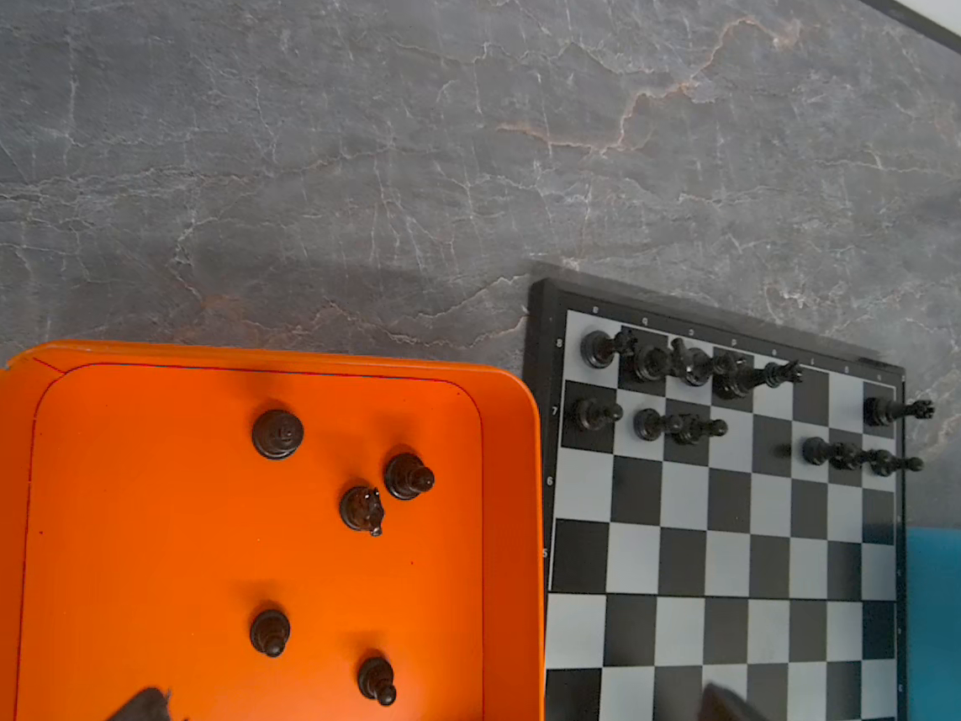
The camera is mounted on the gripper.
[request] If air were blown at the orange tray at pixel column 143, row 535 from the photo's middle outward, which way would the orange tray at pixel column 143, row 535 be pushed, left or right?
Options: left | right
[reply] left
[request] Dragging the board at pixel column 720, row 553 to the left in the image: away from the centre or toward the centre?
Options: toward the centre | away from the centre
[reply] toward the centre
